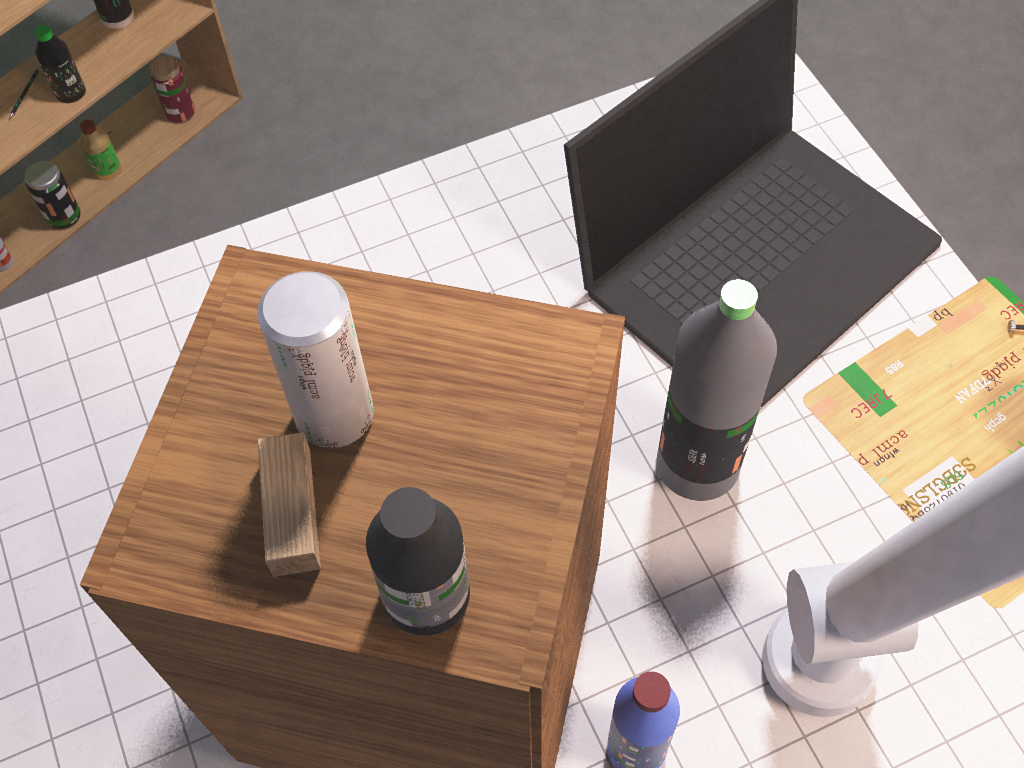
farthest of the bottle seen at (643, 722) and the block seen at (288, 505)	the bottle
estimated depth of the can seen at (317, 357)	714mm
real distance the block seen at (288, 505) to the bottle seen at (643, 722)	401mm
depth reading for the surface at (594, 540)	1053mm
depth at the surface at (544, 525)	783mm
